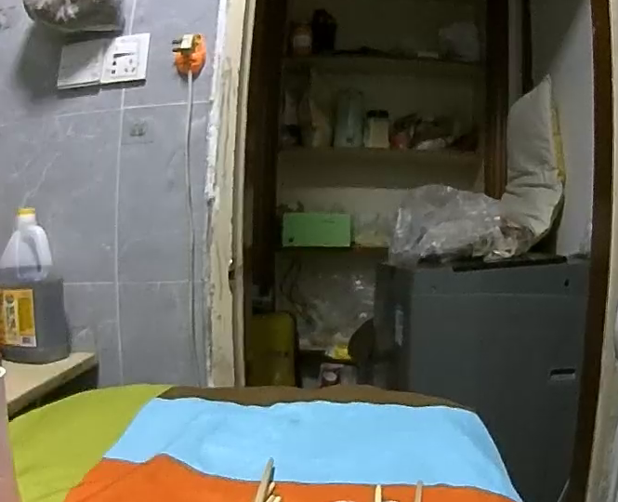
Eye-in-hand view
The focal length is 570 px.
Operator: Which is nearer to us in this shot, the spot at pixel (391,217) or the spot at pixel (151,273)?
Robot: The spot at pixel (151,273)
Operator: Which is nearer to us in this shot, the spot at pixel (176,147) or the spot at pixel (279,213)?
Robot: The spot at pixel (176,147)
Operator: Which is nearer to us in this shot, the spot at pixel (349,169) or the spot at pixel (202,0)?
Robot: The spot at pixel (202,0)
Operator: how far away is the spot at pixel (91,61) from the camera in this shot
Robot: 92.3 centimeters
Operator: Not the pixel distance, the real one: how far is the spot at pixel (279,213) from the spot at pixel (151,273)?
Robot: 128.1 centimeters
Operator: Between the spot at pixel (176,147) and the spot at pixel (91,61), how far is it?
Robot: 23.5 centimeters
